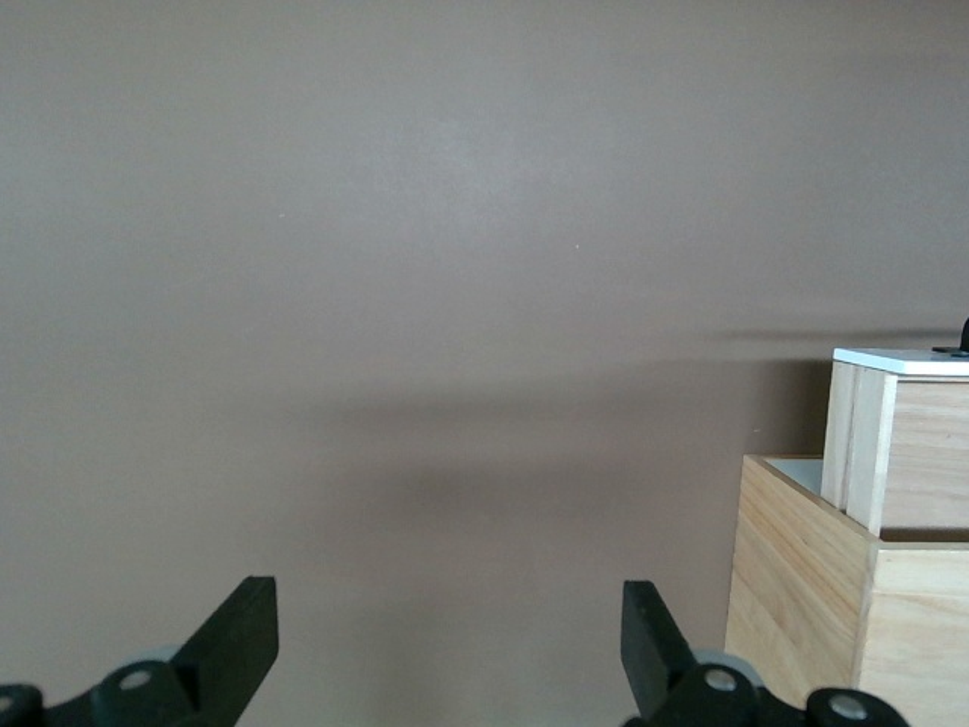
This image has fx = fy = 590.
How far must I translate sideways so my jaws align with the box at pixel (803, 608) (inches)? 10 in right to line up with the box at pixel (803, 608).
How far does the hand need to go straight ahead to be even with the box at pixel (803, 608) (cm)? Around 30 cm forward.
